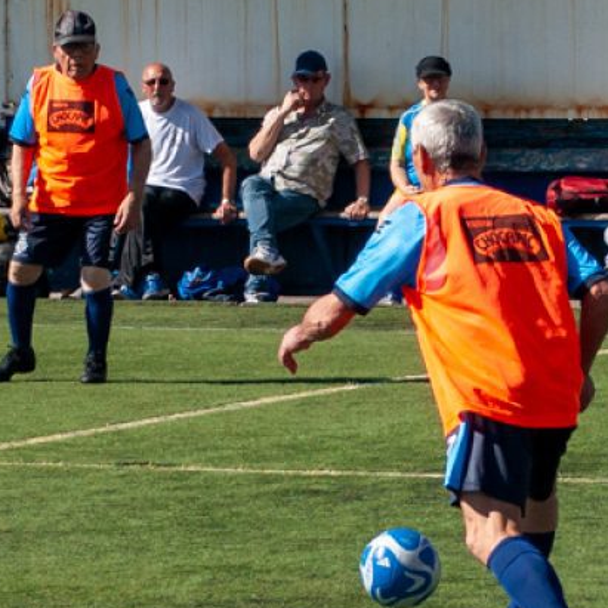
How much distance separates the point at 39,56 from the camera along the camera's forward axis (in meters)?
23.3

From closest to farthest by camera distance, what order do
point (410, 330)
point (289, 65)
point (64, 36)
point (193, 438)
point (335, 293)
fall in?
point (335, 293)
point (193, 438)
point (64, 36)
point (410, 330)
point (289, 65)

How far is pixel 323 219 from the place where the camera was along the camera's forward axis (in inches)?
856

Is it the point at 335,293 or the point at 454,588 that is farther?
the point at 454,588

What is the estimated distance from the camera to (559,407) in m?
7.76

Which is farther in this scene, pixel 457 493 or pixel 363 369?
pixel 363 369

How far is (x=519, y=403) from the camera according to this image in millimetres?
7684

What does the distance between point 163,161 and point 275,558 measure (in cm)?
1179

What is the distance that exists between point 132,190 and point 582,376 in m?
8.17

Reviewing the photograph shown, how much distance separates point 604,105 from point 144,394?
7617 mm

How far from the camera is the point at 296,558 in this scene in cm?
1003

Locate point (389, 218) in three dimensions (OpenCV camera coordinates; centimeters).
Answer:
(22, -22, 789)

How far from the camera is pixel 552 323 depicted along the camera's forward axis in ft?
25.4

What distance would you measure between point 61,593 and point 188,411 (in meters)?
5.13

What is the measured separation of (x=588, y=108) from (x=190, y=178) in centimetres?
291

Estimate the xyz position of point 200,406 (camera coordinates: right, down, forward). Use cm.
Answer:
(-50, 49, 1471)

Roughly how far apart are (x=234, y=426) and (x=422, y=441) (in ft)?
3.57

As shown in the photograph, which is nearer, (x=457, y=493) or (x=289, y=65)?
(x=457, y=493)

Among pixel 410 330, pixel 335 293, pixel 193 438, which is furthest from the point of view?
pixel 410 330

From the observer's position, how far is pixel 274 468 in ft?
40.6

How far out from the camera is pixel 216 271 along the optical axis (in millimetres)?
22091

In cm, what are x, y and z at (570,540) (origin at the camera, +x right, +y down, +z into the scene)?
(90, 80, 1036)

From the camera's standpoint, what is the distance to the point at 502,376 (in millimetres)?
7685
